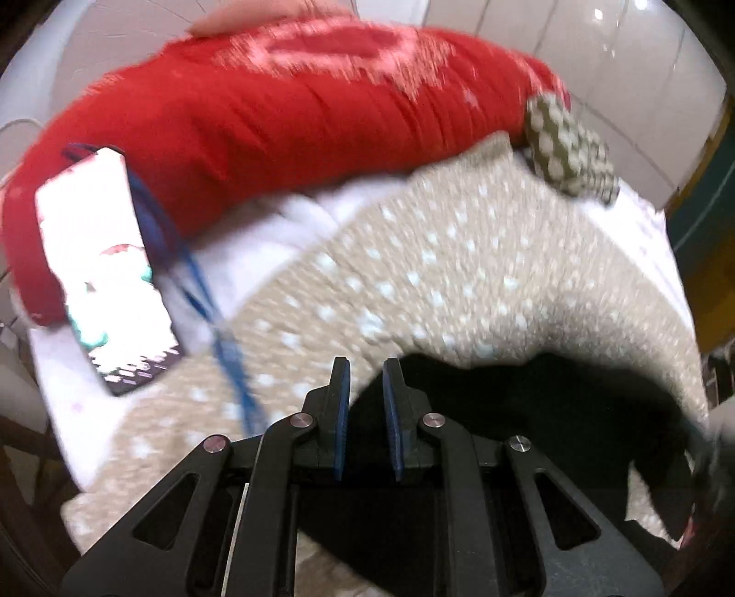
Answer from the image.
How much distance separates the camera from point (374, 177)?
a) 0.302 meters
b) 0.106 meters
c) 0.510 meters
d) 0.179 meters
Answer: a)
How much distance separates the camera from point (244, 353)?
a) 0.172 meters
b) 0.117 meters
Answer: a)
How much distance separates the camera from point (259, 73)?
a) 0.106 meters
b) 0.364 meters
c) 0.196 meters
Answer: c)
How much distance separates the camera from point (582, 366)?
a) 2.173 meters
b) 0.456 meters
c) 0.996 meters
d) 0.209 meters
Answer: d)
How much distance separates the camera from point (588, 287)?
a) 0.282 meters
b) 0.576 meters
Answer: a)
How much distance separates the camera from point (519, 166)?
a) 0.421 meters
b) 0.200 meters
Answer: a)
